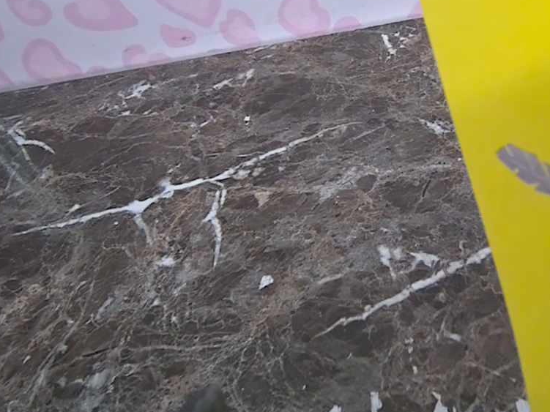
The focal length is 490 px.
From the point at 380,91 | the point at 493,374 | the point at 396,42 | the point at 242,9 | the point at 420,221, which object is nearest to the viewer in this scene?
the point at 493,374

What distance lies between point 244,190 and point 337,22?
0.241 metres

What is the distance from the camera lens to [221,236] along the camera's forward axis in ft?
1.341

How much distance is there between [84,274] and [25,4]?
0.318m

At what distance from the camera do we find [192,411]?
0.096 metres

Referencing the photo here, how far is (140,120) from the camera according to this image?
1.737ft

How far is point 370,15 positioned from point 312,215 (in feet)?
0.889

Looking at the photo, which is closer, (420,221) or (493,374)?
(493,374)

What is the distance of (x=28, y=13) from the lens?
599 mm

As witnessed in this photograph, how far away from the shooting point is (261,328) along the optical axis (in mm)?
351

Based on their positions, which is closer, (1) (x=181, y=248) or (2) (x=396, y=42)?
(1) (x=181, y=248)

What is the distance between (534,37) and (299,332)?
29.2 cm

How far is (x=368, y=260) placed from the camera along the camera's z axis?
352mm

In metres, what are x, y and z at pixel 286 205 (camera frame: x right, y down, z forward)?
(0.012, -0.002, 0.407)

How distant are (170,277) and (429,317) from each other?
191 mm

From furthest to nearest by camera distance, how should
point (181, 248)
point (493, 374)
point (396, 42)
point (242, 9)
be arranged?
1. point (242, 9)
2. point (396, 42)
3. point (181, 248)
4. point (493, 374)

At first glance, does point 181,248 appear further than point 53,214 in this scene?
No

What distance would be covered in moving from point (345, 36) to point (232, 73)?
122 millimetres

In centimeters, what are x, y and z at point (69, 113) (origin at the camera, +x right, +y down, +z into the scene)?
(-19.3, -9.1, 56.5)

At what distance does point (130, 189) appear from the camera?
0.472m

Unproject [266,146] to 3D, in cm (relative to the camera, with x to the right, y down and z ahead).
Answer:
(-0.5, -5.0, 45.5)

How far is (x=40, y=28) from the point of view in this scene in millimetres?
612

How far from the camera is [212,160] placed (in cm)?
46.5
